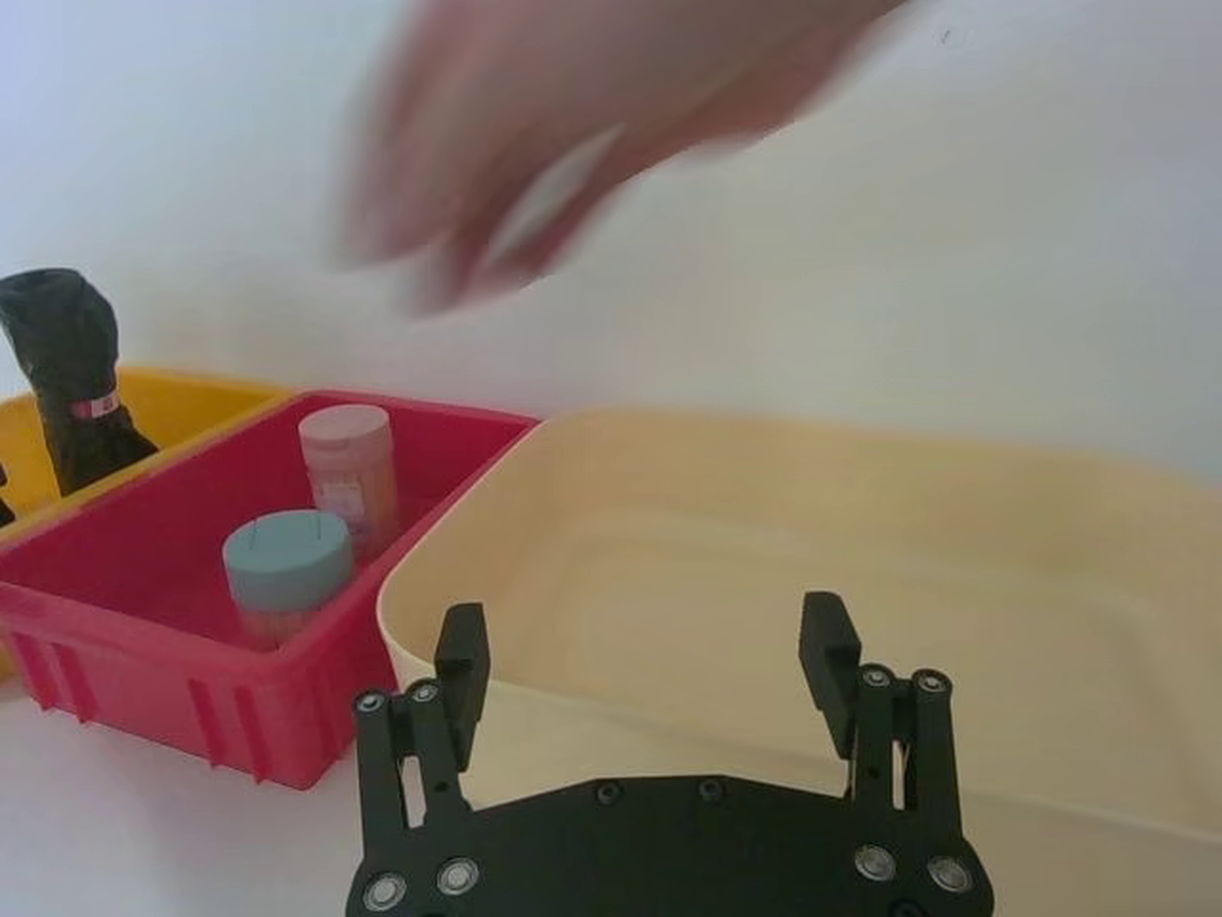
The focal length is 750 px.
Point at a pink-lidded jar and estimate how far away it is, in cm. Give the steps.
Position in the image: (346, 438)
Edge pixels: (312, 488), (393, 473)
Span in the image = sqrt((393 - 312)**2 + (488 - 473)**2) = 82 px
Physical span ~ 4.5 cm
Depth = focal length * physical span / span in the image = 750 * 4.5 / 82 = 41.2 cm
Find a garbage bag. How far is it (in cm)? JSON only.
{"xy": [58, 319], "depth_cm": 39.8}
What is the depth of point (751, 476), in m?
0.453
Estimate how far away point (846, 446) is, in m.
0.432
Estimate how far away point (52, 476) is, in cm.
51.2
